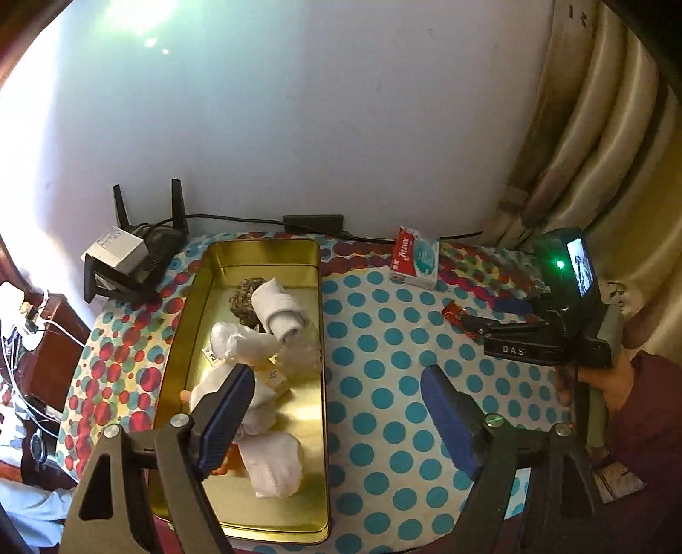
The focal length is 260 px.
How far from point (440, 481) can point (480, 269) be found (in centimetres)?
34.1

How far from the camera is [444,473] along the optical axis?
202 mm

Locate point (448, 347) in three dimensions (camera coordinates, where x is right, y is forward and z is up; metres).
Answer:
(0.139, 0.301, -0.067)

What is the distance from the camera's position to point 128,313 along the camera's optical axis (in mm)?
296

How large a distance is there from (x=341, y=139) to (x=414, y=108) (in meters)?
0.116

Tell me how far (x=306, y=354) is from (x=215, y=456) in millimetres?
183

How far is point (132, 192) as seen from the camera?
343mm

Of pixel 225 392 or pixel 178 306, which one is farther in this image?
pixel 178 306

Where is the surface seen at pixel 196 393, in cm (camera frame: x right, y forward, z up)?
(-10.5, 16.6, -7.5)

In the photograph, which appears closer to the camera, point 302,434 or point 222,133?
point 302,434

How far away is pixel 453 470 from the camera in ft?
0.665

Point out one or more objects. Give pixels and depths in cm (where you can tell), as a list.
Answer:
- curtain (597, 128)
- rolled white towel (279, 311): 22.8 cm
- gold tin tray (318, 324)
- black adapter (313, 223): 42.5 cm
- black router (145, 260): 31.7 cm

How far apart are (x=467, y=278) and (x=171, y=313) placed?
447 mm

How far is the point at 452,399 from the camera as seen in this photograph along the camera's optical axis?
3.25 inches

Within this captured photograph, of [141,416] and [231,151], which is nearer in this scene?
[141,416]

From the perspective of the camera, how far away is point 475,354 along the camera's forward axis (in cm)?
29.5

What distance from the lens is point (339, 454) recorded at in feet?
0.712

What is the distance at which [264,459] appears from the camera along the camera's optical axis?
6.66 inches
